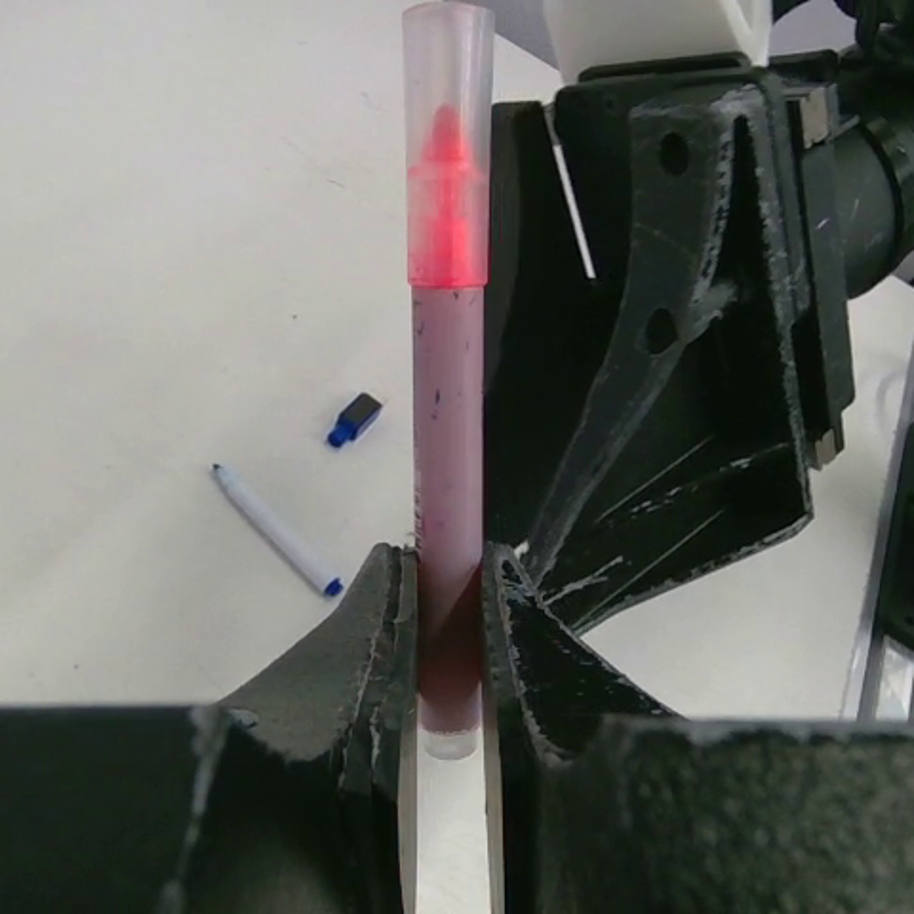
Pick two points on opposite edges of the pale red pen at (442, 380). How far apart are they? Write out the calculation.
True size ≈ 1.1 cm
Endpoints: (414, 380), (482, 380)
Size in pixels = 482 - 414 = 68 px
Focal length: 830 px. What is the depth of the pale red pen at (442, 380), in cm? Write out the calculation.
Depth = focal length * true size / size in pixels = 830 * 1.1 / 68 = 13.4 cm
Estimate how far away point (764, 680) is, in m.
0.42
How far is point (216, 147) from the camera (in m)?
0.52
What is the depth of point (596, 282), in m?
0.20
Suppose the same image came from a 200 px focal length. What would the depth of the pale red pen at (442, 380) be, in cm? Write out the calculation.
Depth = focal length * true size / size in pixels = 200 * 1.1 / 68 = 3.2 cm
